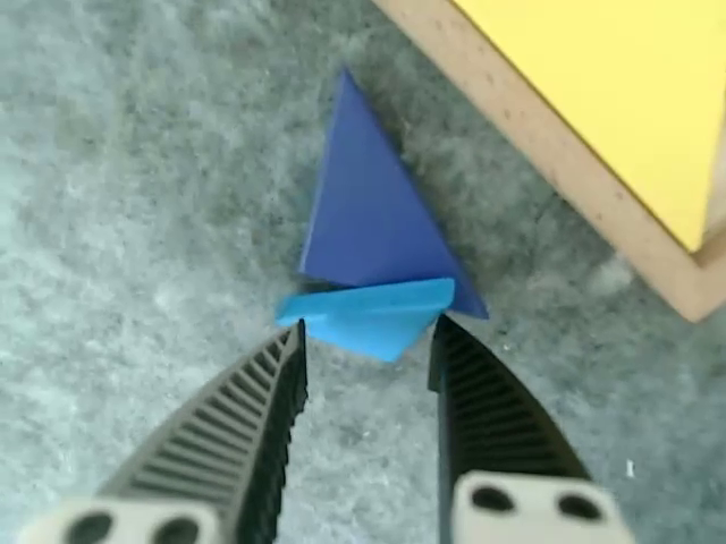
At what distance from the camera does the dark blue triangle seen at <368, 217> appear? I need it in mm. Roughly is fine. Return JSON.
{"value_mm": 120}
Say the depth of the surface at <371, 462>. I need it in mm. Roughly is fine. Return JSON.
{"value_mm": 151}
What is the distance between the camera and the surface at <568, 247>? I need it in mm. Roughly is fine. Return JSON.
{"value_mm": 125}
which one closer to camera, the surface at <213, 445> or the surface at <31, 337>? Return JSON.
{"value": "surface at <213, 445>"}
